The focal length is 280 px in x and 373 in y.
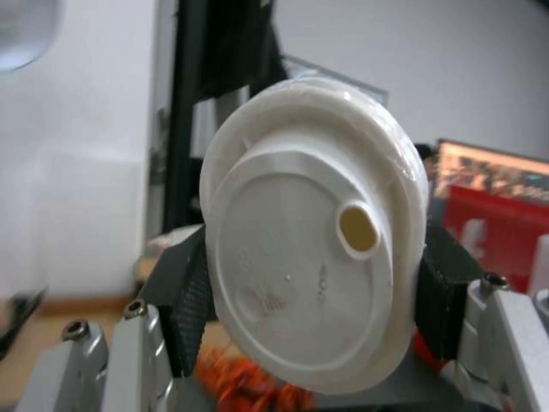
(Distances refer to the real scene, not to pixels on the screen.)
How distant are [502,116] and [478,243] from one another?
391.3 centimetres

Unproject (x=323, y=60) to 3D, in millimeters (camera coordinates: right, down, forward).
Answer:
(475, -1062, 2655)

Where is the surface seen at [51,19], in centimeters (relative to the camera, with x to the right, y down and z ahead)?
(-24.2, -15.5, 30.3)

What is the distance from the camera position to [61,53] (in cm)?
51.1

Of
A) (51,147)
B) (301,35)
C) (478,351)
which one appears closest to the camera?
(478,351)

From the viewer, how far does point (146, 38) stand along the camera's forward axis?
0.549m

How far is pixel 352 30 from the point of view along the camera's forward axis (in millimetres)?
2712

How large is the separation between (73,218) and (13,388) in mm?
280

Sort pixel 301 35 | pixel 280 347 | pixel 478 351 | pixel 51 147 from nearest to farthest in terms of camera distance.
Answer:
pixel 478 351 < pixel 280 347 < pixel 51 147 < pixel 301 35

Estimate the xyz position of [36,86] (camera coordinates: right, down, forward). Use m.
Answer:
(-0.434, -0.169, 0.509)

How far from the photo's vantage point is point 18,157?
52.0 centimetres

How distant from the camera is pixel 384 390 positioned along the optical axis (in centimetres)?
45.7

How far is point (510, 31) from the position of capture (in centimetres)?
330.8

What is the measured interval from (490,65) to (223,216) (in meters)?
4.293

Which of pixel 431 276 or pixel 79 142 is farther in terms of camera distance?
pixel 79 142

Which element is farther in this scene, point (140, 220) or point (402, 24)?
point (402, 24)

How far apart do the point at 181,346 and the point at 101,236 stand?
58.4 cm

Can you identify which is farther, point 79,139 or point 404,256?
point 79,139

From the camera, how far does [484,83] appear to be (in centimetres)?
329.8

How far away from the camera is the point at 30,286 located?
1.833 feet

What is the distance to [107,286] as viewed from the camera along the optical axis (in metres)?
0.593

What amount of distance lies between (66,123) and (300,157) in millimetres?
608

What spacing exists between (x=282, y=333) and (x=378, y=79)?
3141 millimetres
